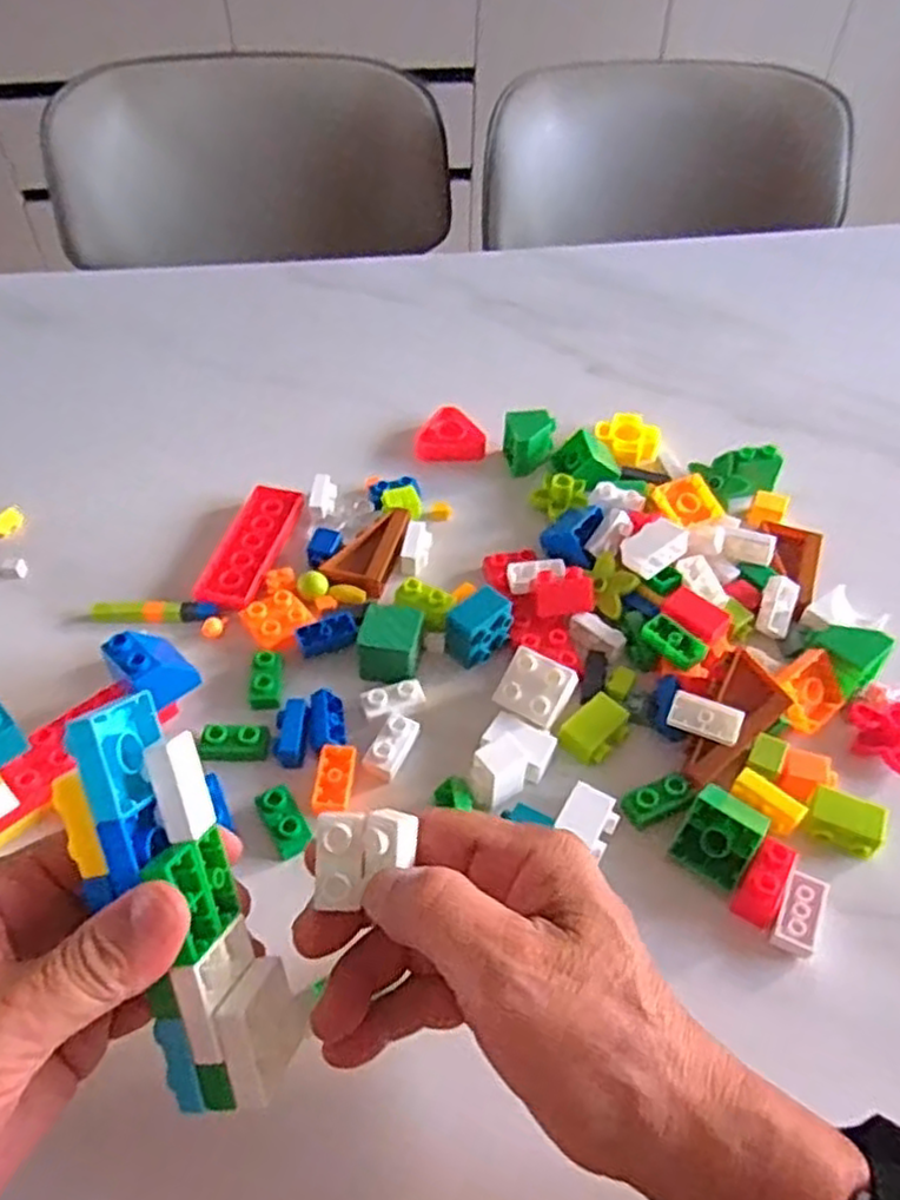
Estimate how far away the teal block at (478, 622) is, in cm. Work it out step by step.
Edges: (482, 586), (482, 664)
Real size ~ 4.1 cm
Size in the image = 664 - 586 = 78 px
Focal length ~ 820 px
Distance from the camera = focal length * real size / size in the image = 820 * 4.1 / 78 = 43.1 cm
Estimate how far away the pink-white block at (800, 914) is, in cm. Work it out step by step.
Edges: (813, 876), (788, 953)
Real size ~ 3.4 cm
Size in the image = sqrt((813 - 788)**2 + (953 - 876)**2) = 81 px
Distance from the camera = focal length * real size / size in the image = 820 * 3.4 / 81 = 34.4 cm
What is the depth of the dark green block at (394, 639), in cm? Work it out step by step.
Edges: (390, 604), (390, 684)
Real size ~ 4.2 cm
Size in the image = 684 - 604 = 80 px
Distance from the camera = focal length * real size / size in the image = 820 * 4.2 / 80 = 43.0 cm
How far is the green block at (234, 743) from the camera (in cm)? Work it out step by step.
Edges: (197, 743), (270, 743)
Real size ~ 3.6 cm
Size in the image = 270 - 197 = 73 px
Distance from the camera = focal length * real size / size in the image = 820 * 3.6 / 73 = 40.4 cm
